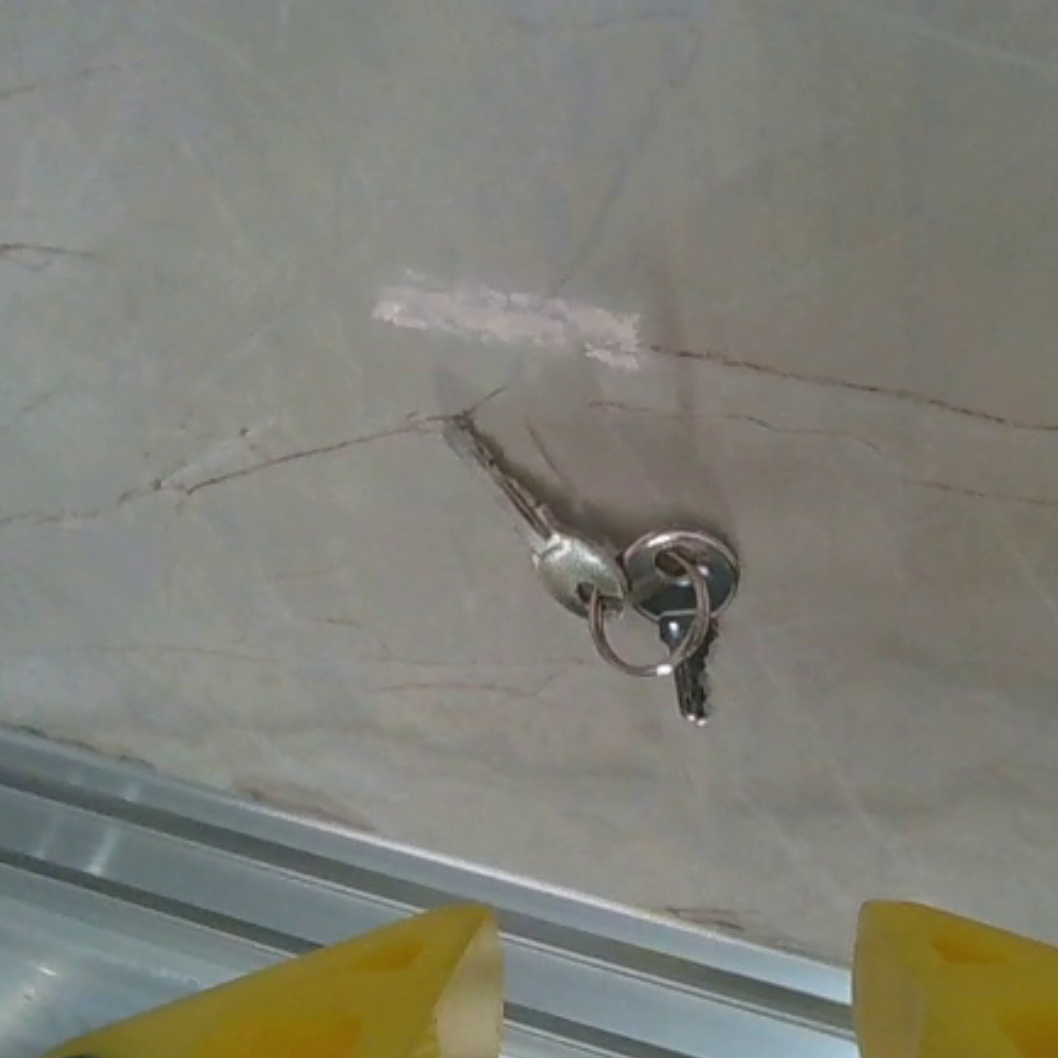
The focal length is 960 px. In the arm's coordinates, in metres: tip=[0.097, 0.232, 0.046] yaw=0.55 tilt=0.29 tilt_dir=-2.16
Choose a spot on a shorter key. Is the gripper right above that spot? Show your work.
Shorter key: at (690, 678)
Where the gripper would land: (752, 695)
Gap right in the picture ≈ -0.008 m
Gap up in the picture ≈ 0.002 m
Picture right, in the arm's axes = (cos(yaw), sin(yaw)) = (cos(0.55), sin(0.55)) = (0.853, 0.523)
Picture up, in the arm's axes = (-sin(yaw), cos(yaw)) = (-0.523, 0.853)
Move = gap right × picture right + gap up × picture up = -0.008 × (0.853, 0.523) + 0.002 × (-0.523, 0.853) = (-0.008, -0.002) m
Target = tip + move = (0.097, 0.232) + (-0.008, -0.002) = (0.089, 0.230) m
Length of the move = √((-0.008)² + (-0.002)²) = 0.008 m
Lined up (within 0.02 m)? 0.008 < 0.02, so yes
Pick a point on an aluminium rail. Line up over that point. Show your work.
Aluminium rail: at (255, 844)
Where the gripper would land: (752, 695)
Gap right in the picture ≈ -0.093 m
Gap up in the picture ≈ -0.056 m
Picture right, in the arm's axes = (cos(yaw), sin(yaw)) = (cos(0.55), sin(0.55)) = (0.853, 0.523)
Picture up, in the arm's axes = (-sin(yaw), cos(yaw)) = (-0.523, 0.853)
Move = gap right × picture right + gap up × picture up = -0.093 × (0.853, 0.523) + (-0.056) × (-0.523, 0.853) = (-0.050, -0.096) m
Target = tip + move = (0.097, 0.232) + (-0.050, -0.096) = (0.047, 0.136) m
Length of the move = √((-0.050)² + (-0.096)²) = 0.108 m
Lined up already (within 0.02 m)? 0.108 ≥ 0.02, so no
